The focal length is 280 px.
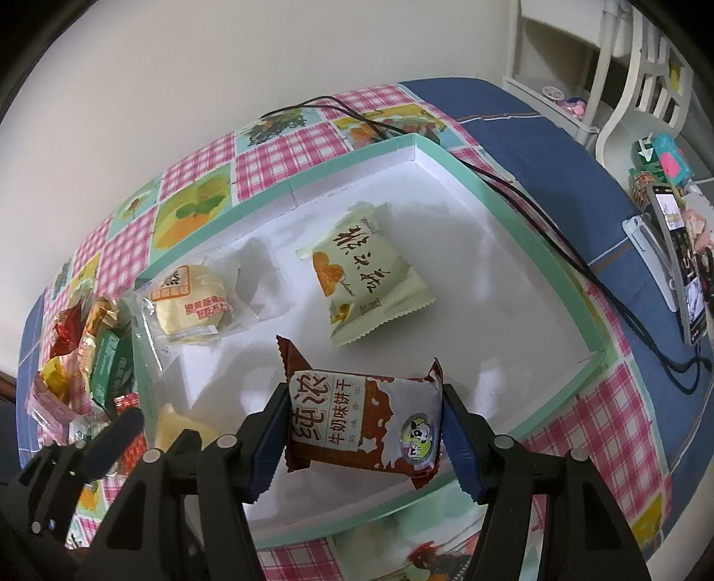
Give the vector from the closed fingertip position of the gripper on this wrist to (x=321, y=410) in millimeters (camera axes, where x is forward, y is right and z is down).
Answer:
(-24, -17, 2)

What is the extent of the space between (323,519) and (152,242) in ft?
1.056

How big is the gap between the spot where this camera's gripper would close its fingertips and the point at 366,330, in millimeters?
40

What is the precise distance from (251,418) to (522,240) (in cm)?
19.3

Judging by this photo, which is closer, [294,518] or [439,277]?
[294,518]

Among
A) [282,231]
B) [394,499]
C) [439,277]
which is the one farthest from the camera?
[282,231]

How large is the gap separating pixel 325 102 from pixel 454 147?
0.667 feet

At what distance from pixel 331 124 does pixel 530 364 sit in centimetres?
32.5

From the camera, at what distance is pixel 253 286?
0.655 feet

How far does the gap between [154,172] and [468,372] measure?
19.70 inches

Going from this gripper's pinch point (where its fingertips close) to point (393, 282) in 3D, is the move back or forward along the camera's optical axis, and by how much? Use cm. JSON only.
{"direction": "forward", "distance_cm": 3.8}

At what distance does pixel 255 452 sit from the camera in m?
0.074

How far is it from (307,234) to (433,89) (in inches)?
13.04

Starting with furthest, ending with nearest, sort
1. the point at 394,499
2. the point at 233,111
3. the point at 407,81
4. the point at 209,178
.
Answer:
the point at 407,81 > the point at 233,111 > the point at 209,178 > the point at 394,499

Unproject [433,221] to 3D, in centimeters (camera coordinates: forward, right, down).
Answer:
(20.1, 5.6, -7.2)

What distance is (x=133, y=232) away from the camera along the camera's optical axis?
0.863 ft

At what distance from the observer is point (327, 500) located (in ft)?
0.449

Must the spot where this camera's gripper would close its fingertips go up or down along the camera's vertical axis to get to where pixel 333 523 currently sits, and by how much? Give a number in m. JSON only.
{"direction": "down", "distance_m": 0.071}

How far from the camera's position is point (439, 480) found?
0.378ft

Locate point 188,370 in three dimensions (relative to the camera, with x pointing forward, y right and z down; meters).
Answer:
(0.180, -0.134, 0.044)

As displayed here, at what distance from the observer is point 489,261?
0.181 metres

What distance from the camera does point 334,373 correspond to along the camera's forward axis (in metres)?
0.112

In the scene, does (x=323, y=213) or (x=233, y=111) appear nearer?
(x=323, y=213)

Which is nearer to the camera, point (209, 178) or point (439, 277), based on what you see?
point (439, 277)

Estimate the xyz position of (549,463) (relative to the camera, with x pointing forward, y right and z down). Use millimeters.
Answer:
(64, 61, 48)

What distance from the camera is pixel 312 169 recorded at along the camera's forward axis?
0.672 feet

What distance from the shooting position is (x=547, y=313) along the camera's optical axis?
0.521 feet
